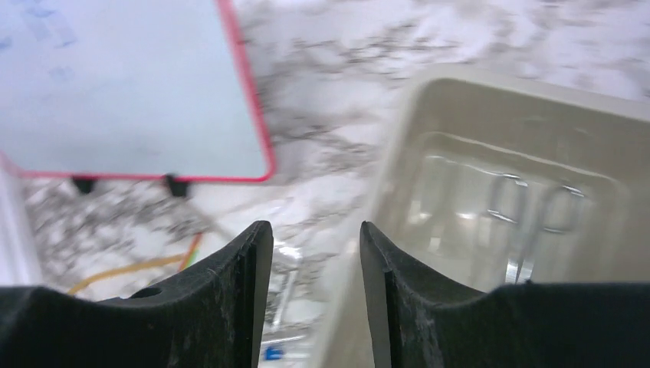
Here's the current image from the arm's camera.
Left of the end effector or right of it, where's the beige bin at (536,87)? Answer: right
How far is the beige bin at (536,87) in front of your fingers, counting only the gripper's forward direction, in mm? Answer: 103 millimeters
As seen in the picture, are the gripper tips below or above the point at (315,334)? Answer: above
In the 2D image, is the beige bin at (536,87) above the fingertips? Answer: yes
